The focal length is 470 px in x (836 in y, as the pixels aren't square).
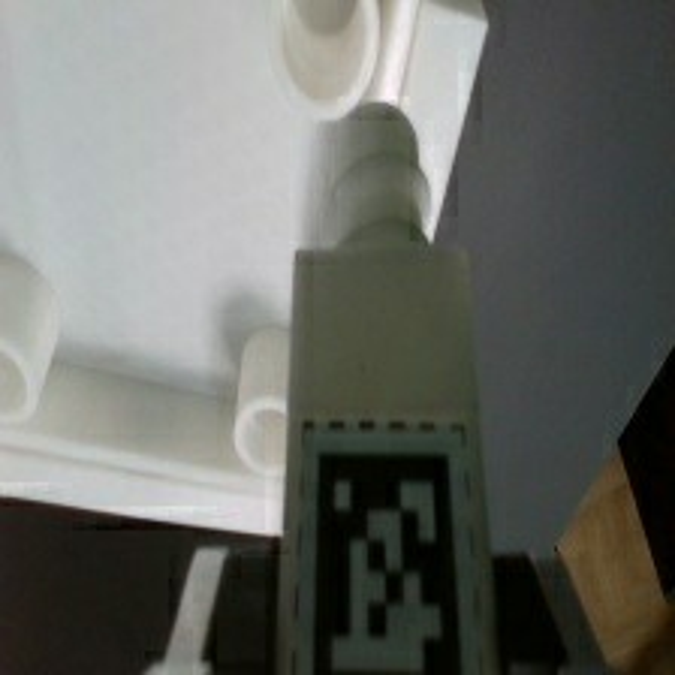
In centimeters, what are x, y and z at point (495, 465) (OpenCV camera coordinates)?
(9.0, 4.4, 28.1)

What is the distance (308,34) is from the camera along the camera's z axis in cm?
16.0

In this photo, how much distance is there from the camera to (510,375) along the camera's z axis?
249 mm

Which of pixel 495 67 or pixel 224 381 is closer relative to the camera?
pixel 495 67

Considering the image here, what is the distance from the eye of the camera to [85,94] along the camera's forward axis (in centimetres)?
17.5

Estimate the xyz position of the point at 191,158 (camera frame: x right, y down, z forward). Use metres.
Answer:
(-0.059, -0.039, 0.188)

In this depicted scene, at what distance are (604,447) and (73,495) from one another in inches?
11.25

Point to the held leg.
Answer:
(378, 393)

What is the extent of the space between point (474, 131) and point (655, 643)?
242.3 cm

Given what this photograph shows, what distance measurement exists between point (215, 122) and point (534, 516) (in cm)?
23.9

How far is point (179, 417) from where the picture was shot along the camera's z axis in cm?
23.4

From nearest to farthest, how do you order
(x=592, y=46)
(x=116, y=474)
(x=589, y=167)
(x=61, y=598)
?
(x=592, y=46)
(x=589, y=167)
(x=116, y=474)
(x=61, y=598)

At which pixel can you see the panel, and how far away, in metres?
(152, 182), 0.191 metres

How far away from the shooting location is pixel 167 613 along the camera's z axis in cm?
33.2

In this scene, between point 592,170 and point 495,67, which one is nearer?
point 495,67

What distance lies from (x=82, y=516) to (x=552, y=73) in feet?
0.919

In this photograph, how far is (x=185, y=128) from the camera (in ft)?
0.598

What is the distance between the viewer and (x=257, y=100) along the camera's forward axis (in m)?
0.179

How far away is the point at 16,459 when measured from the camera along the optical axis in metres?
0.219
